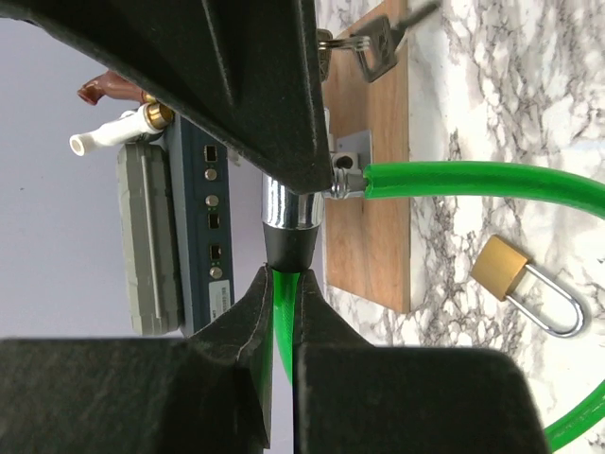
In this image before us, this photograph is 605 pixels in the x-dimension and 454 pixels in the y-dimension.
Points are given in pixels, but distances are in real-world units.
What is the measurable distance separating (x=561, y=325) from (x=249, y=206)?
0.509 meters

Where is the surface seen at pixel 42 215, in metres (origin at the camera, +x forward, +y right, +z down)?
(0.546, -0.392, -0.024)

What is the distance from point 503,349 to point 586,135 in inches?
9.11

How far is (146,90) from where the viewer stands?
0.091 metres

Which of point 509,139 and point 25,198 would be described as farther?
point 25,198

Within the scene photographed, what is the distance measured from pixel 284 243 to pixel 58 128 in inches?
22.66

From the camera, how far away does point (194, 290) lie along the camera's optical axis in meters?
0.350

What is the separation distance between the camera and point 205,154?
1.115ft

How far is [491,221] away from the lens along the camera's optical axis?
406 millimetres

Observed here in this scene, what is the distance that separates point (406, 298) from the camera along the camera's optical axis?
532 millimetres

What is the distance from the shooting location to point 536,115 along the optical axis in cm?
35.2

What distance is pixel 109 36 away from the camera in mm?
85

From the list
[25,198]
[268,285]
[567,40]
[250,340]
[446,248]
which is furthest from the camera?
[25,198]

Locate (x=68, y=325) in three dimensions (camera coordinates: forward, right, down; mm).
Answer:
(571, -369, 147)

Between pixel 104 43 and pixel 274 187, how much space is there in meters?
0.057

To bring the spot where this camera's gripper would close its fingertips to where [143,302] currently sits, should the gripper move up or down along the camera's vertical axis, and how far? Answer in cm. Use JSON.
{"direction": "down", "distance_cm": 5.0}

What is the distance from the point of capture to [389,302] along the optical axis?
0.554 metres

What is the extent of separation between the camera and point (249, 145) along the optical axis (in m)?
0.105

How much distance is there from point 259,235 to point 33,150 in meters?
0.375

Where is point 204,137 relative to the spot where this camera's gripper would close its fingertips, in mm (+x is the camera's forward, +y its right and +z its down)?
(190, -86, -105)

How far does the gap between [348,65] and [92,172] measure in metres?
0.440

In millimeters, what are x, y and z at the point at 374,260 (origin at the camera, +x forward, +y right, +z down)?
(581, 109, 45)

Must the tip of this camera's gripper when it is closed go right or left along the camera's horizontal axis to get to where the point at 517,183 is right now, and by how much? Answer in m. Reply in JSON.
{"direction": "right", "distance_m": 0.076}

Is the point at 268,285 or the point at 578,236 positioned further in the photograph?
the point at 578,236

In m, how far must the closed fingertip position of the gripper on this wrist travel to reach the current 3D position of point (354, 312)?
0.547

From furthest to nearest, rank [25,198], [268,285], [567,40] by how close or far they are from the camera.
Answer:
[25,198]
[567,40]
[268,285]

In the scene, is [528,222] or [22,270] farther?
[22,270]
